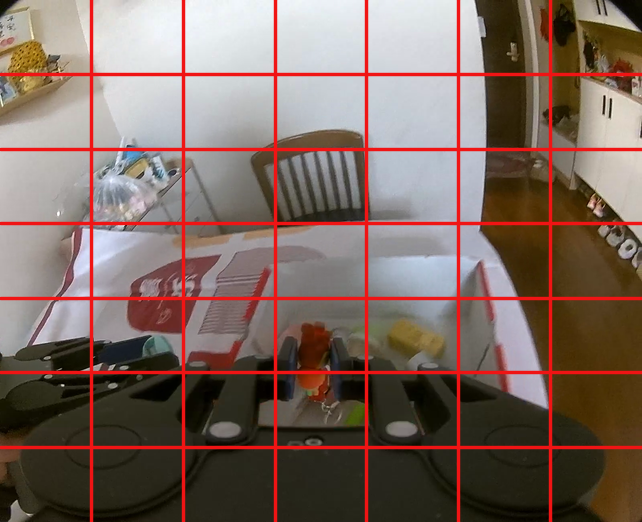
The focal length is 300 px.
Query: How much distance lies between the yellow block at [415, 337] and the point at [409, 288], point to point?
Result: The Euclidean distance from the yellow block at [415, 337] to the point at [409, 288] measures 6.6 cm.
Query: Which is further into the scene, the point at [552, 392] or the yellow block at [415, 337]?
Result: Given the point at [552, 392] and the yellow block at [415, 337], the farther one from the lens is the point at [552, 392].
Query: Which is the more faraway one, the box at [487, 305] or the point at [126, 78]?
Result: Measured from the camera, the farther of the box at [487, 305] and the point at [126, 78] is the point at [126, 78].
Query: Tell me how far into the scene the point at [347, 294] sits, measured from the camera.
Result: The depth at the point at [347, 294] is 41.0 cm.
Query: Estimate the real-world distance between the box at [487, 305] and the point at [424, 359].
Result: In the real scene, the box at [487, 305] and the point at [424, 359] are separated by 9.2 cm, point to point.
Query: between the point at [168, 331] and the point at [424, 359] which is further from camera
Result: Given the point at [168, 331] and the point at [424, 359], the farther one from the lens is the point at [168, 331].
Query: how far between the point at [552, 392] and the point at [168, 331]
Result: The distance of the point at [552, 392] from the point at [168, 331] is about 135.9 cm.
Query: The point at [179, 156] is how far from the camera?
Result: The point at [179, 156] is at a depth of 122.9 cm.
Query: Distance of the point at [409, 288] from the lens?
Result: The distance between the lens and the point at [409, 288] is 38.0 cm.
